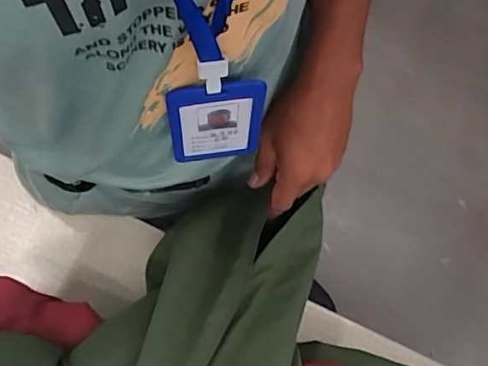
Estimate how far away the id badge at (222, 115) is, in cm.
40.8
